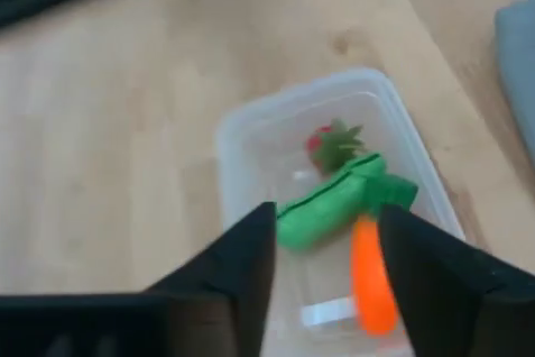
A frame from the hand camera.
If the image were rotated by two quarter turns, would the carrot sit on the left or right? Left
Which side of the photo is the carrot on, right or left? Right
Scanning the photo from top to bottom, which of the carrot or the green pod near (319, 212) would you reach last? The carrot
